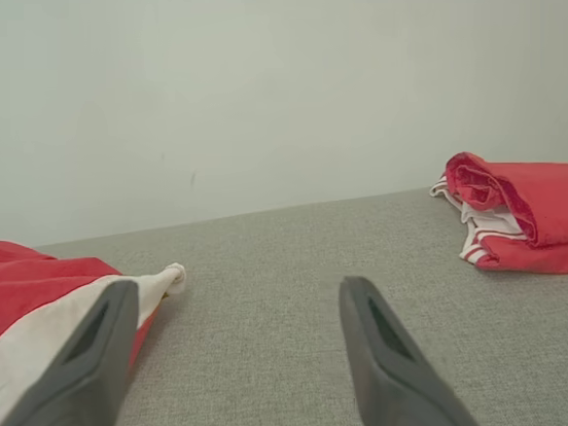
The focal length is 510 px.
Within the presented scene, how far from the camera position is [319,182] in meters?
0.678

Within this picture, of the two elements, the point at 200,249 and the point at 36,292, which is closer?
the point at 36,292

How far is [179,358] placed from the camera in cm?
28.8

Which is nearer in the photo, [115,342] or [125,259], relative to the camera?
[115,342]

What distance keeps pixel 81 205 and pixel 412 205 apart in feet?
1.484

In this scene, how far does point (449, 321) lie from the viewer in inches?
11.46

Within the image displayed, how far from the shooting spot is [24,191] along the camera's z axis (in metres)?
0.683

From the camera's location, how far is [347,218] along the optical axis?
45.4 cm

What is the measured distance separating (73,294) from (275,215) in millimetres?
257

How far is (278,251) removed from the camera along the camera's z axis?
40.4cm

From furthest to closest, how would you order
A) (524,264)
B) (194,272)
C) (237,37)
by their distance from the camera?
(237,37)
(194,272)
(524,264)

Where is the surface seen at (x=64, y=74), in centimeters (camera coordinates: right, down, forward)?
(-27.0, -17.0, 63.5)

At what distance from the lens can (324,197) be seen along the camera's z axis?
0.685 m

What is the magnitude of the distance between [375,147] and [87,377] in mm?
613

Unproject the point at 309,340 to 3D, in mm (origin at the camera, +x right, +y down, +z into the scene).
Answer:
(15, 74, 291)

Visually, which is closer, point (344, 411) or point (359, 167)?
point (344, 411)

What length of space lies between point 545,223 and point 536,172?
0.088 m

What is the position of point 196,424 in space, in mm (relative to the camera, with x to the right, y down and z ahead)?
(-44, 106, 241)

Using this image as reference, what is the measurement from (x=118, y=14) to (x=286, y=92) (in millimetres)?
215

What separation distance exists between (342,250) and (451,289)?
0.094 meters

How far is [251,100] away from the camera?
0.644 metres

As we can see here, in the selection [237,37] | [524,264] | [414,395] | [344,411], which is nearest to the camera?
[414,395]

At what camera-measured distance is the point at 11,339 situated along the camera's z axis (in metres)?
0.232
